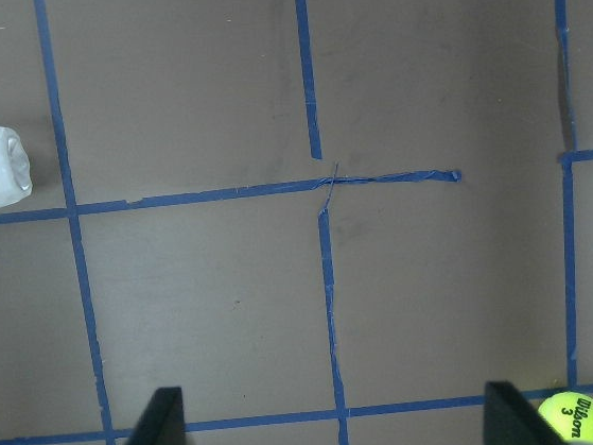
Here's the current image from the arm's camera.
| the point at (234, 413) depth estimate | 52 cm. |
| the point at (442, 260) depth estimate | 49 cm. |
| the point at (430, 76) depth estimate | 46 cm. |
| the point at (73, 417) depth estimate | 52 cm. |
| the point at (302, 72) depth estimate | 46 cm. |
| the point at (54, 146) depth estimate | 48 cm. |
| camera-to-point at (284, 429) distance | 52 cm. |
